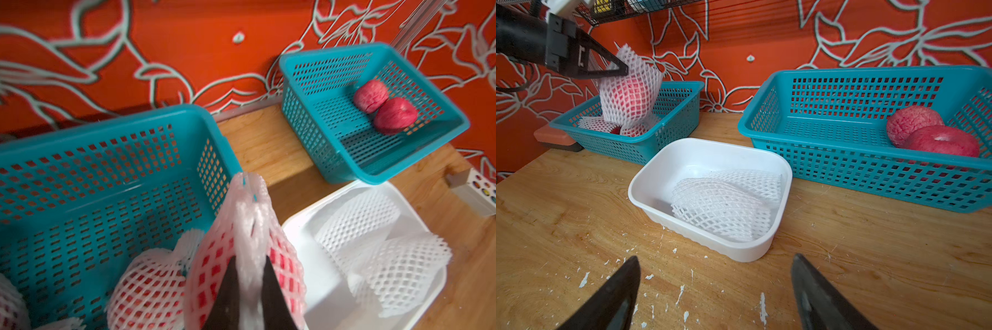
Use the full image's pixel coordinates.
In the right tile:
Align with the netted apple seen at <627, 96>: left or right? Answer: Pretty sure it's left.
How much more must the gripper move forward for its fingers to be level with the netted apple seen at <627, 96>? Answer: Close to 30.0 centimeters.
